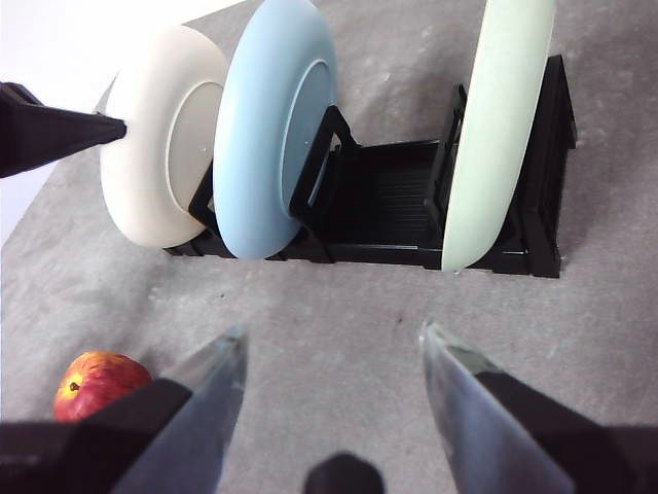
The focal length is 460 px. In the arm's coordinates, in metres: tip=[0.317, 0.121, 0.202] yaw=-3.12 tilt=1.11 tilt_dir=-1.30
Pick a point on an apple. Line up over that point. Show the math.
Apple: pixel (97, 383)
Going straight down, the gripper lands at: (482, 479)
Offset right in the image ≈ -0.285 m
Offset up in the image ≈ 0.088 m
Image right, in the arm's axes = (cos(yaw), sin(yaw)) = (cos(-3.12), sin(-3.12)) = (-1.000, -0.022)
Image up, in the arm's axes = (-sin(yaw), cos(yaw)) = (0.022, -1.000)
Move = offset right × image right + offset up × image up = -0.285 × (-1.000, -0.022) + 0.088 × (0.022, -1.000) = (0.287, -0.082) m
New position = tip + move = (0.317, 0.121) + (0.287, -0.082) = (0.604, 0.039) m
Distance to move = √(0.287² + (-0.082)²) = 0.298 m
Lined up before the move (within 0.02 m)? 0.298 ≥ 0.02, so no
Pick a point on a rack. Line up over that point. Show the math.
Rack: pixel (392, 206)
Going straight down, the gripper lands at: (482, 479)
Offset right in the image ≈ -0.030 m
Offset up in the image ≈ 0.210 m
Image right, in the arm's axes = (cos(yaw), sin(yaw)) = (cos(-3.12), sin(-3.12)) = (-1.000, -0.022)
Image up, in the arm's axes = (-sin(yaw), cos(yaw)) = (0.022, -1.000)
Move = offset right × image right + offset up × image up = -0.030 × (-1.000, -0.022) + 0.210 × (0.022, -1.000) = (0.035, -0.209) m
New position = tip + move = (0.317, 0.121) + (0.035, -0.209) = (0.352, -0.088) m
Distance to move = √(0.035² + (-0.209)²) = 0.212 m
Lined up before the move (within 0.02 m)? 0.212 ≥ 0.02, so no
